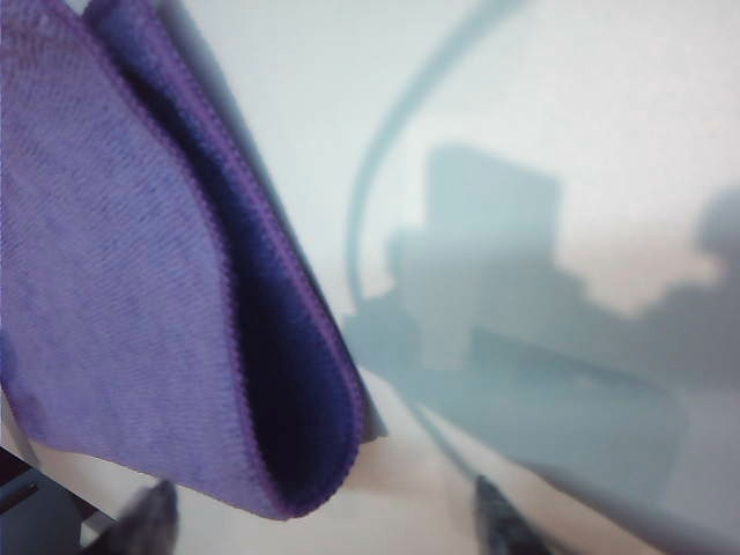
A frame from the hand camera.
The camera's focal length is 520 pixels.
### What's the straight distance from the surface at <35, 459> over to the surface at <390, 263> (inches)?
roughly 19.2 in

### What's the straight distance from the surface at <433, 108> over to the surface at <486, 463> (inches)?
roughly 3.2 in

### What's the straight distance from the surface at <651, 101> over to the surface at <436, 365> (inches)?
roughly 2.7 in

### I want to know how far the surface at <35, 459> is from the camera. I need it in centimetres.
roughly 46.1 cm

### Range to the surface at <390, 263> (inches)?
roughly 4.5 in

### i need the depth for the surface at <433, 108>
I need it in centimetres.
roughly 9.3 cm

